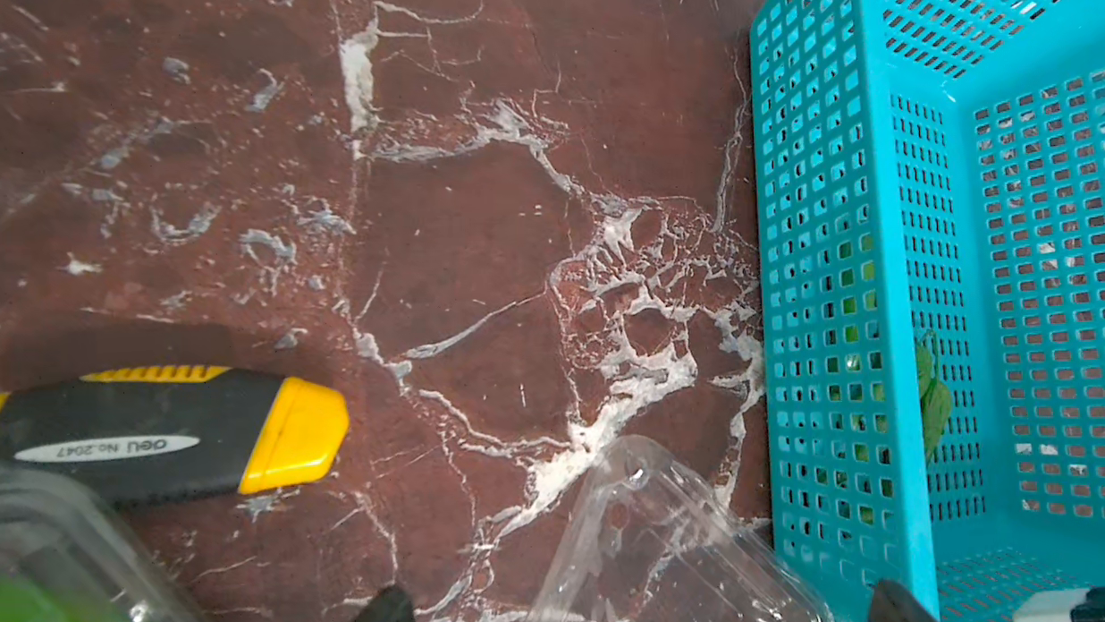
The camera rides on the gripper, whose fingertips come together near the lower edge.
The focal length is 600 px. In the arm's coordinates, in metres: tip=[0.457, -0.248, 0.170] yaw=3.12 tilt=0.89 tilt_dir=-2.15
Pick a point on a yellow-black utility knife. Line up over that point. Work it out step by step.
Yellow-black utility knife: pixel (160, 434)
Where the gripper would land: (415, 510)
Gap right in the picture ~ -0.076 m
Gap up in the picture ~ 0.024 m
Picture right, in the arm's axes = (cos(yaw), sin(yaw)) = (cos(3.12), sin(3.12)) = (-1.000, 0.022)
Picture up, in the arm's axes = (-sin(yaw), cos(yaw)) = (-0.022, -1.000)
Move = gap right * picture right + gap up * picture up = -0.076 * (-1.000, 0.022) + 0.024 * (-0.022, -1.000) = (0.075, -0.026) m
Target = tip + move = (0.457, -0.248) + (0.075, -0.026) = (0.532, -0.274) m
Distance to move = sqrt(0.075**2 + (-0.026)**2) = 0.079 m
Lined up already (within 0.02 m)? 0.079 >= 0.02, so no
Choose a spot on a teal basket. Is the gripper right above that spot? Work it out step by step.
Teal basket: pixel (971, 214)
Where the gripper would land: (415, 510)
Gap right in the picture ~ 0.357 m
Gap up in the picture ~ 0.163 m
Picture right, in the arm's axes = (cos(yaw), sin(yaw)) = (cos(3.12), sin(3.12)) = (-1.000, 0.022)
Picture up, in the arm's axes = (-sin(yaw), cos(yaw)) = (-0.022, -1.000)
Move = gap right * picture right + gap up * picture up = 0.357 * (-1.000, 0.022) + 0.163 * (-0.022, -1.000) = (-0.361, -0.155) m
Target = tip + move = (0.457, -0.248) + (-0.361, -0.155) = (0.096, -0.403) m
Distance to move = sqrt((-0.361)**2 + (-0.155)**2) = 0.393 m
Lined up (within 0.02 m)? 0.393 >= 0.02, so no
